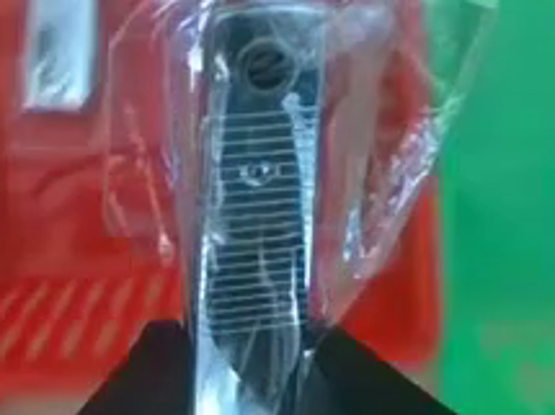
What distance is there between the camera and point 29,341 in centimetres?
17.0

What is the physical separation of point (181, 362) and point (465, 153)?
13.5 centimetres

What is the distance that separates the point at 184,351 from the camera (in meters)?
0.094

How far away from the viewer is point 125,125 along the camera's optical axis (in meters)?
0.203

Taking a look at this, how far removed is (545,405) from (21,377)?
0.408ft

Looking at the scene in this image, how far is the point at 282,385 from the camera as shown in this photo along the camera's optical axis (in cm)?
9.9

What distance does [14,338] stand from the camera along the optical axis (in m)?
0.171

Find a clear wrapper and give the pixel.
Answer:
[246,220]

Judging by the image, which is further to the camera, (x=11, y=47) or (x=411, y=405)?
(x=11, y=47)

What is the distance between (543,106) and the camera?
0.686 ft

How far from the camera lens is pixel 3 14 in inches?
7.87

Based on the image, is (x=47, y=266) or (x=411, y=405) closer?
(x=411, y=405)

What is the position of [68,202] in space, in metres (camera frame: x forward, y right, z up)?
(0.205, -0.053, 0.001)

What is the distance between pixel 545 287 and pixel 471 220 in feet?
0.080

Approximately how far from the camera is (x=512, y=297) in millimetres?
211

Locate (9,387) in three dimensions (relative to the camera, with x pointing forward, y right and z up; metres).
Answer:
(0.155, -0.052, -0.035)

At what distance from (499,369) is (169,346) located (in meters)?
0.136
